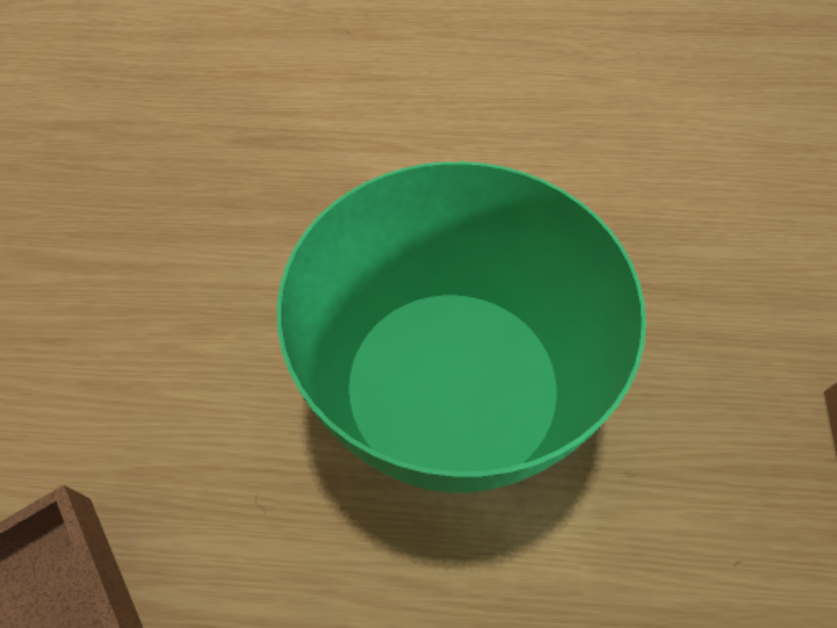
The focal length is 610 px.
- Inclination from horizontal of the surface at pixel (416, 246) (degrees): 76 deg
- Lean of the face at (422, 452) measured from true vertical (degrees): 90 deg
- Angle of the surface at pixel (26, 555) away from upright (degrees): 89 deg
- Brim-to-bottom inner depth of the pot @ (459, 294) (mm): 91 mm
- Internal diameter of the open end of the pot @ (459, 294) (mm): 152 mm
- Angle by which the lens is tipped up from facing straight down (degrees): 31 deg
